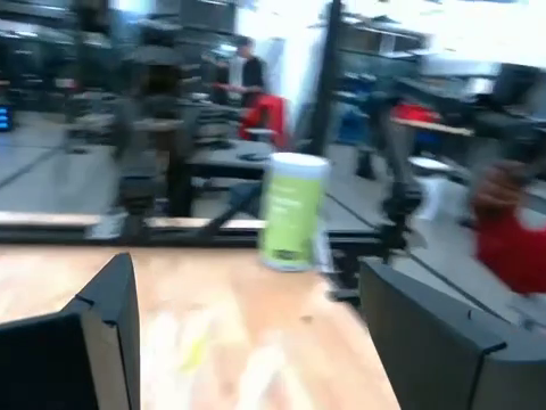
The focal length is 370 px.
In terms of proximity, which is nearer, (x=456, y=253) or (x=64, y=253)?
(x=64, y=253)

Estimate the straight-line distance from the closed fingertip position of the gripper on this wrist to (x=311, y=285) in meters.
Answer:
0.591

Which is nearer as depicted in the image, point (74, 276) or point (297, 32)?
point (74, 276)

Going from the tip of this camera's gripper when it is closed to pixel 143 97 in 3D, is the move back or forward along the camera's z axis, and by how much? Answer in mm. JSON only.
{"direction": "forward", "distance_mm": 333}

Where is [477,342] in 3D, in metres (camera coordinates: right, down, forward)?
(0.034, 0.023, 0.062)

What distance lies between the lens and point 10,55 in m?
5.058

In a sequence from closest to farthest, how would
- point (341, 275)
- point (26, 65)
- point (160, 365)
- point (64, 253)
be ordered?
point (160, 365) < point (64, 253) < point (341, 275) < point (26, 65)

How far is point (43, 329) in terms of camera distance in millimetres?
42

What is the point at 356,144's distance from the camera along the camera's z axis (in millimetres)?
6277

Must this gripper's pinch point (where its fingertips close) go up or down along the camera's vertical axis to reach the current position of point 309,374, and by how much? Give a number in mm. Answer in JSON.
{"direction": "down", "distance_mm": 191}

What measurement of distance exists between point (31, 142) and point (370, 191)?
4.988 meters

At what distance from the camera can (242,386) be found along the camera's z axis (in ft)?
1.390

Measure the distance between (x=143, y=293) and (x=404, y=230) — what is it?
0.624m

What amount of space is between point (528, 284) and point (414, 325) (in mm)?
859

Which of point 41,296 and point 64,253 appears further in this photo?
point 64,253

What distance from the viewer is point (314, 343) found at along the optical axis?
52.1 cm

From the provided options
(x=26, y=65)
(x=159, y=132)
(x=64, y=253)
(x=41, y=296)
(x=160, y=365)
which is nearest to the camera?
(x=160, y=365)

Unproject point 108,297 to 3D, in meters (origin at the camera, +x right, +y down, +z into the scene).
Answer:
(-0.035, 0.020, 0.076)

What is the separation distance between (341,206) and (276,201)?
3791 mm

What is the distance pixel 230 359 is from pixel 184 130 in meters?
0.290

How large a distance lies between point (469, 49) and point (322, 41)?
4913 millimetres

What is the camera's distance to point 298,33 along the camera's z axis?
5487mm

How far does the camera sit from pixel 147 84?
17.20 inches

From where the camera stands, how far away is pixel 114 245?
2.368 feet

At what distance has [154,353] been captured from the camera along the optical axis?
0.201 feet

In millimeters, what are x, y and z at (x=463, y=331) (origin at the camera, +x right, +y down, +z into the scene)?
(33, 22, 66)

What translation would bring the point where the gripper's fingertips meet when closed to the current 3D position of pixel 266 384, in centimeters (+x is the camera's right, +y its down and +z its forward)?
(-1.1, 19.1, 32.2)
